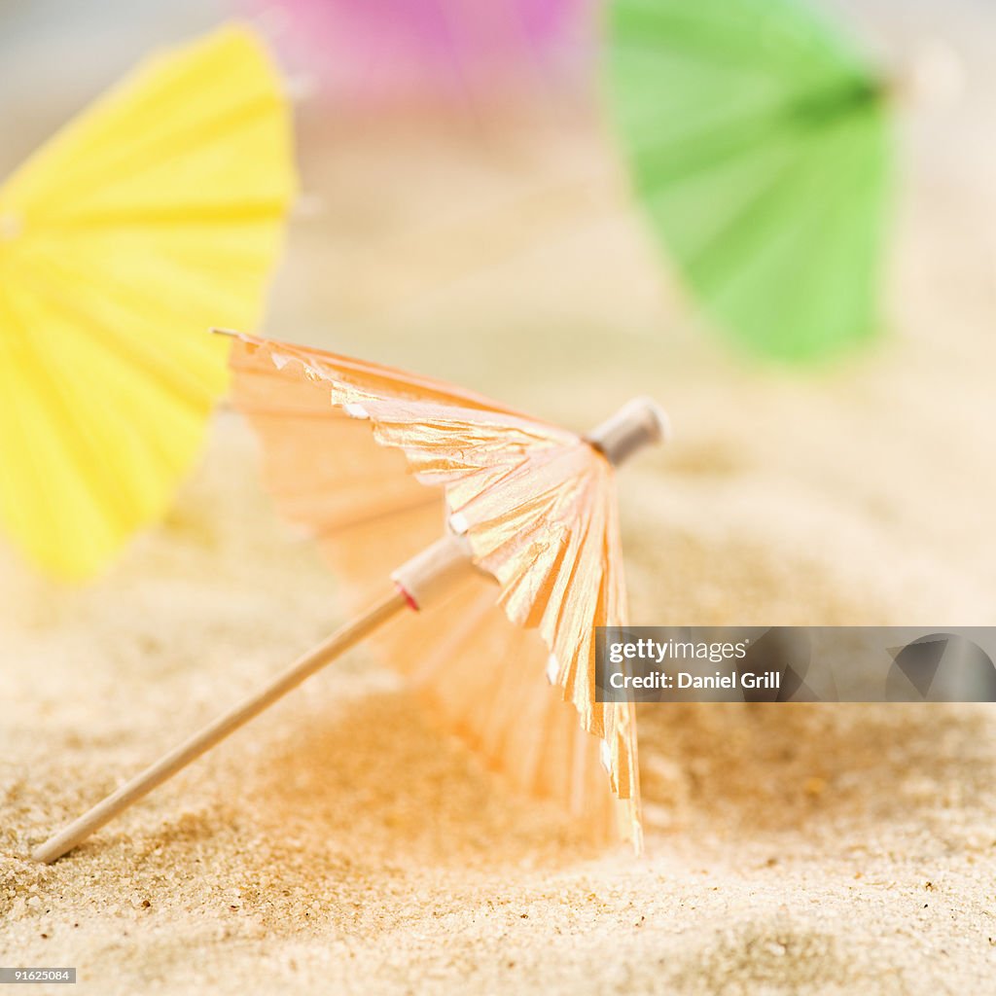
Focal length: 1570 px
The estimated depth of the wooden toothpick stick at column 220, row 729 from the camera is 7.3 in.
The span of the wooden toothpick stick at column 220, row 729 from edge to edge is 0.1 in.
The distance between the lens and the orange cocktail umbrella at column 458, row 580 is 7.3 in.
